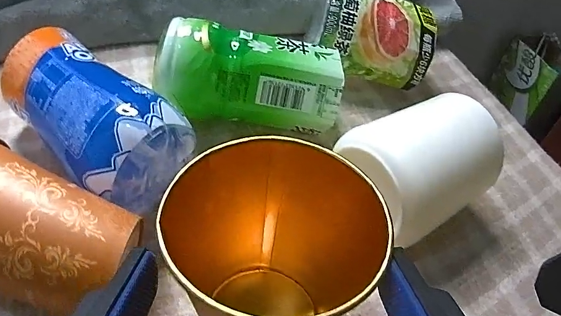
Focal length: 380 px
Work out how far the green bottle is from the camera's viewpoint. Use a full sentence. Relative to the camera, the green bottle sits at a depth of 8.5 in.
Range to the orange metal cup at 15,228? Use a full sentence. Relative to the camera, the orange metal cup at 15,228 sits at a depth of 4.6 in.
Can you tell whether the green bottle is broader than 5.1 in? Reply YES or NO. NO
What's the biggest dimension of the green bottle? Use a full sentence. Judging from the image, the green bottle is about 4.5 in long.
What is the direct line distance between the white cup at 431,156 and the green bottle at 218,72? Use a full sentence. distance from the white cup at 431,156 to the green bottle at 218,72 is roughly 5.0 in
